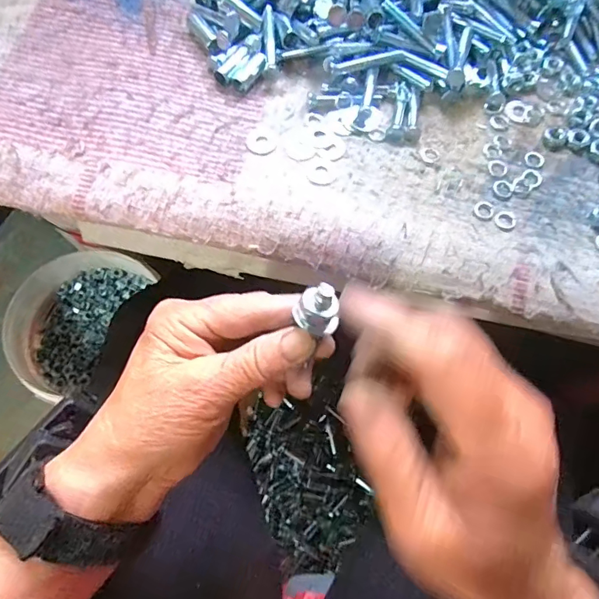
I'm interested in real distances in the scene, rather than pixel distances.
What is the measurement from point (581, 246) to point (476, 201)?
0.079 meters

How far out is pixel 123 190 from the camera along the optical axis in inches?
12.09

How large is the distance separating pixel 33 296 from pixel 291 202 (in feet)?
1.592

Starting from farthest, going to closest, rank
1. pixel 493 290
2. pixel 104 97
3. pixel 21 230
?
pixel 21 230 → pixel 104 97 → pixel 493 290

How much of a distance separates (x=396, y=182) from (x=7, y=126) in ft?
0.926

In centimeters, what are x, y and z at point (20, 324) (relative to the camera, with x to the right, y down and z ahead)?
(-37.8, 3.4, 61.2)

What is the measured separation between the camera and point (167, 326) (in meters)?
0.208

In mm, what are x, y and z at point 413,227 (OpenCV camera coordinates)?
(78, -50, 311)

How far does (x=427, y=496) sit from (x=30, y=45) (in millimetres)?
417

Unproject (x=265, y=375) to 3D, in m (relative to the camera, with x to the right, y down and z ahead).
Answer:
(-0.015, 0.034, 0.204)

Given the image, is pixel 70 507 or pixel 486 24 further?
pixel 486 24

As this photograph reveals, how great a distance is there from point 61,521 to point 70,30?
0.360 m

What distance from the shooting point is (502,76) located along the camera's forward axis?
35.5 cm

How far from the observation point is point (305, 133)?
33.8 cm

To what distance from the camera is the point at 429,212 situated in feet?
1.049

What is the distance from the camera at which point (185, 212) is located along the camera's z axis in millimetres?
305

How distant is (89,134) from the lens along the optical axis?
0.326 metres

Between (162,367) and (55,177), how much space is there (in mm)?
192

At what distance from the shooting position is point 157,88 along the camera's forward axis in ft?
1.124

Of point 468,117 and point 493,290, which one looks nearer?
point 493,290

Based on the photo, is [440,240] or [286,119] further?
[286,119]

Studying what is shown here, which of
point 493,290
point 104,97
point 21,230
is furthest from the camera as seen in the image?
point 21,230

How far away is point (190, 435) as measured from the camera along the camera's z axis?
20.1 centimetres
